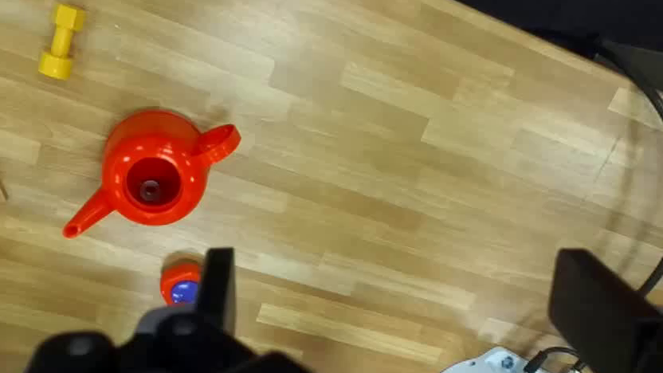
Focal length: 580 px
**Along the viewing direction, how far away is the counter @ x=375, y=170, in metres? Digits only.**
0.674

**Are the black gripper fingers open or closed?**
They are open

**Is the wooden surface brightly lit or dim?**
Bright

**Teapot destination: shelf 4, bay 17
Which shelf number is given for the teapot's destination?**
The teapot should go on shelf 4.

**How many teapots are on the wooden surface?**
One

